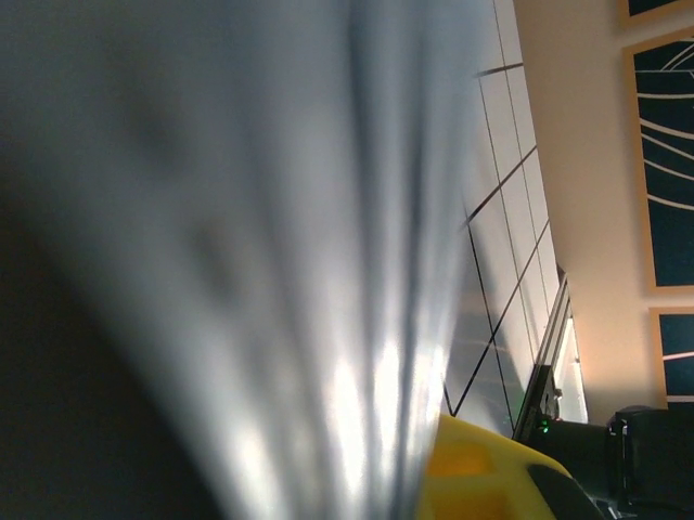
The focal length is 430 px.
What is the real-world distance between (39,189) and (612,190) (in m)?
0.640

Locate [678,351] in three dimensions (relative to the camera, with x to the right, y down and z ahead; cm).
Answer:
(47.7, 12.8, 60.7)

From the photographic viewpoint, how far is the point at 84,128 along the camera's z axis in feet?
0.330

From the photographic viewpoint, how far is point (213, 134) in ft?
0.431

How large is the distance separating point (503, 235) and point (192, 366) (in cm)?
34.1

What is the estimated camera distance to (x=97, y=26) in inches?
4.27

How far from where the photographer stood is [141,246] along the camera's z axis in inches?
4.26

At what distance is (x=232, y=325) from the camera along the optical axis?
12.7cm

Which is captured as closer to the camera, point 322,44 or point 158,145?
point 158,145

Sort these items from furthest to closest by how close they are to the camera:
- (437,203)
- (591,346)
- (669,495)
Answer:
(591,346) → (669,495) → (437,203)

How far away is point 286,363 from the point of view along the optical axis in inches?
5.63

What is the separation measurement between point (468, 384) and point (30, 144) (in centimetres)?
28.3

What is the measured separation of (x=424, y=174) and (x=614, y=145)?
42.0cm

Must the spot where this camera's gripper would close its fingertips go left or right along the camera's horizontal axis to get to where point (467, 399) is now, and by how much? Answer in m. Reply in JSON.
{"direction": "right", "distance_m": 0.084}

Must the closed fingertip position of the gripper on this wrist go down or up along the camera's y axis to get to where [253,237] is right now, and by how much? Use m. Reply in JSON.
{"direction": "up", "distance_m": 0.042}

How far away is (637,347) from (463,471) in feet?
2.313

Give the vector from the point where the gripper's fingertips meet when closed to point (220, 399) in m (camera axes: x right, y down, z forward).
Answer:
(-0.036, 0.004, 0.027)

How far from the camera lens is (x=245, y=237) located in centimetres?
13.6

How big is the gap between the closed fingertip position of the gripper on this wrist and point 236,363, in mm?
47

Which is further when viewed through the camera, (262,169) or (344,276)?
(344,276)

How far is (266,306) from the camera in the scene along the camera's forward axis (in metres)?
0.139

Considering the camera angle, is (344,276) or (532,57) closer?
(344,276)

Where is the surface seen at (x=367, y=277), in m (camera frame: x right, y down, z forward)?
(0.010, 0.007, 0.193)

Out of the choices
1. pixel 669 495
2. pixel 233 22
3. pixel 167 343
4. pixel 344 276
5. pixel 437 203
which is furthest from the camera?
pixel 669 495

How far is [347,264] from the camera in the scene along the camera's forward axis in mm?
181

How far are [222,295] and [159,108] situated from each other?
0.055 meters

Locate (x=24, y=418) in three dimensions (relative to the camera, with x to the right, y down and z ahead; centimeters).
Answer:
(-6.5, 3.2, 8.6)
